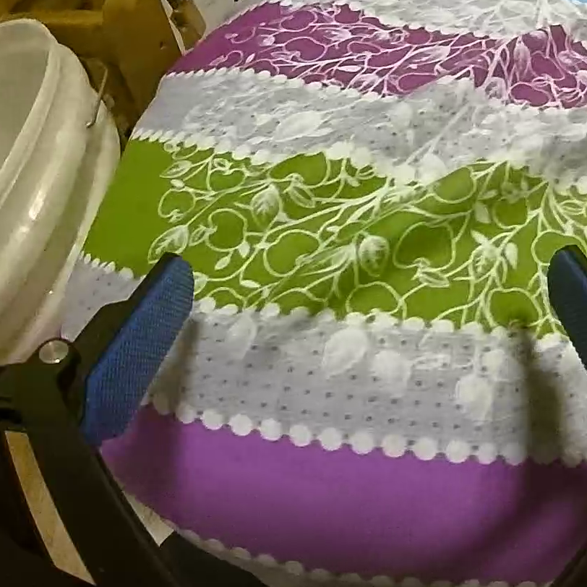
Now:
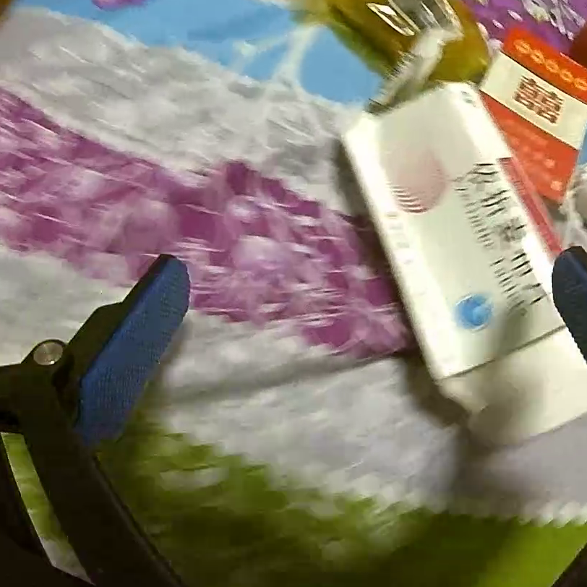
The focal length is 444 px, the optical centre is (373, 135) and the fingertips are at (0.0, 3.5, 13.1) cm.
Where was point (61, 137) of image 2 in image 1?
[389, 30]
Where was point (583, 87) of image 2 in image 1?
out of view
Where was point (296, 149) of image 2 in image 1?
[584, 23]
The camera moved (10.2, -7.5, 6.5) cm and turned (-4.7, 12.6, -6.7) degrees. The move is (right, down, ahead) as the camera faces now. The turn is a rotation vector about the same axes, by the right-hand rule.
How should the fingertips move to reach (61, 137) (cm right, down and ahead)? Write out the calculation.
Match in image 1: (389, 30)
Lens distortion: too large to triangulate
Depth by eye ≈ 15.2 cm
Right of the camera ≈ -13.0 cm
Down from the camera ≈ 0.1 cm
From the fingertips = (right, down, depth) − fingertips = (-13.0, 0.1, 15.2) − (0.0, 3.5, 13.1) = (-13.0, -3.4, 2.1) cm
Is that point where the fingertips would close? no
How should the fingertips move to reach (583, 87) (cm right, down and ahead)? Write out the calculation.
Match in image 1: out of view, so can't triangulate
Depth by eye ≈ 20.8 cm
Right of the camera ≈ 10.7 cm
Down from the camera ≈ -2.5 cm
From the fingertips = (right, down, depth) − fingertips = (10.7, -2.5, 20.8) − (0.0, 3.5, 13.1) = (10.7, -6.0, 7.7) cm
Is that point where the fingertips would close? no
